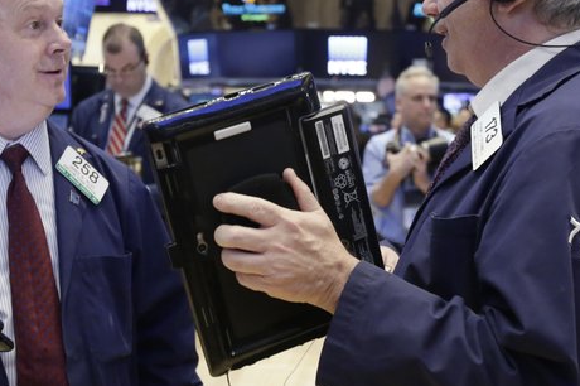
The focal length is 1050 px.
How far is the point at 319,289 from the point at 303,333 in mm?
240

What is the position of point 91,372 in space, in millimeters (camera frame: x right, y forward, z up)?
(-367, 1936, -333)

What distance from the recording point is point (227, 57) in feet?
44.8

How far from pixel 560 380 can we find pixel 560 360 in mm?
31

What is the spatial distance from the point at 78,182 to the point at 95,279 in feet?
0.66

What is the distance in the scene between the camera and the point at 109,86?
5.90 m

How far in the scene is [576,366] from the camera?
4.30 feet

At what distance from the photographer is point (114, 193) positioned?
2.13 meters

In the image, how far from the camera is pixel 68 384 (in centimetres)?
192

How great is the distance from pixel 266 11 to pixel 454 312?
39.7 ft

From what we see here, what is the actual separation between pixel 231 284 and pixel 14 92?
2.32 feet

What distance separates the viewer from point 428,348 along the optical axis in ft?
4.42

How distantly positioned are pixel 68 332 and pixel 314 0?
1155cm

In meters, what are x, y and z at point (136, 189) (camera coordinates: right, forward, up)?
(-0.32, 2.18, 0.01)

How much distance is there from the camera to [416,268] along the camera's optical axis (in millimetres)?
1494

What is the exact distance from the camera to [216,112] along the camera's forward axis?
4.99 ft

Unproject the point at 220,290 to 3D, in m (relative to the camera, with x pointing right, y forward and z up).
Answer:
(-0.10, 1.58, -0.15)

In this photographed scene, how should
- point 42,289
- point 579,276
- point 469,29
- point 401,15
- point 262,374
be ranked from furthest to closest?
point 401,15 → point 262,374 → point 42,289 → point 469,29 → point 579,276

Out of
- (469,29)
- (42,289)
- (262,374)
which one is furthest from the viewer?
(262,374)

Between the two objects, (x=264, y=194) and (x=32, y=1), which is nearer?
(x=264, y=194)

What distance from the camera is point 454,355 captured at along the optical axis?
133 cm

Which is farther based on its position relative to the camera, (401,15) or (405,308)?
(401,15)

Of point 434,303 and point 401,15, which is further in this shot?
point 401,15
